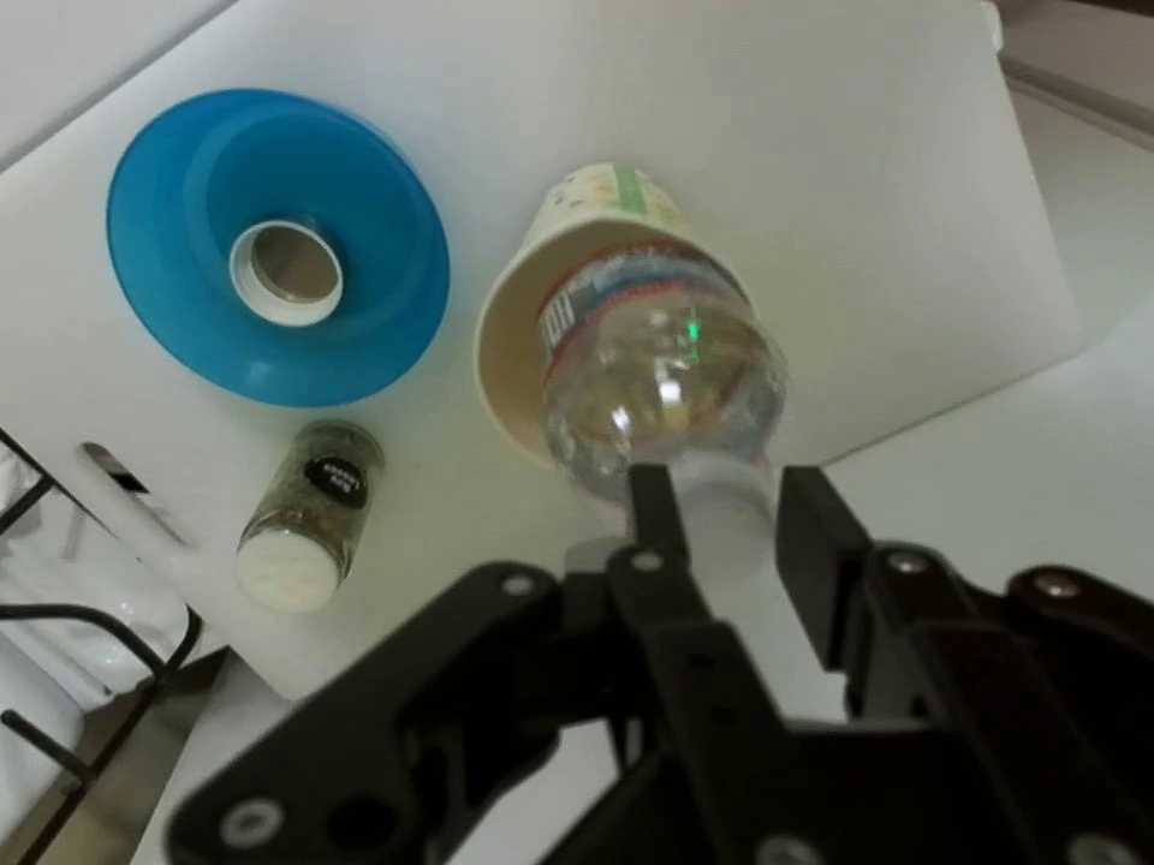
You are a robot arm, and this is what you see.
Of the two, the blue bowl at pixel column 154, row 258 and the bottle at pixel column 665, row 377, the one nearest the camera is the bottle.
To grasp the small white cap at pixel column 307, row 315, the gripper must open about 0.044 m.
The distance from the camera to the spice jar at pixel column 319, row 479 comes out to 0.361 m.
